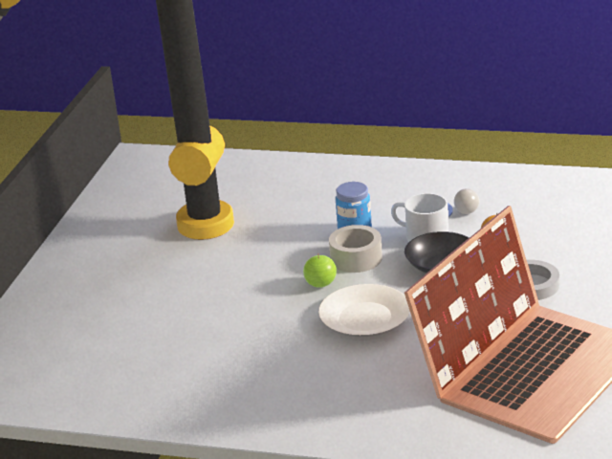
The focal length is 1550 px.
> Tell me the distance from the camera to pixel (573, 51).
around 5.22 m
> Based on this photo, what's the distance between the mug at (423, 214) and the ball at (466, 201)?
around 0.15 m
> camera to the ball at (466, 201) distance pls
around 3.17 m
> Estimate the distance between the camera and the mug at (423, 214).
around 3.07 m
> How much distance separates the camera from the plate at (364, 309)?
around 2.92 m
> Which one is closer up, pixel (498, 255) or pixel (103, 68)?
pixel (498, 255)
> Please identify which of pixel (348, 257) and pixel (536, 419) is nearest the camera.
pixel (536, 419)
> What is the distance between the camera and pixel (549, 383)?
around 2.66 m
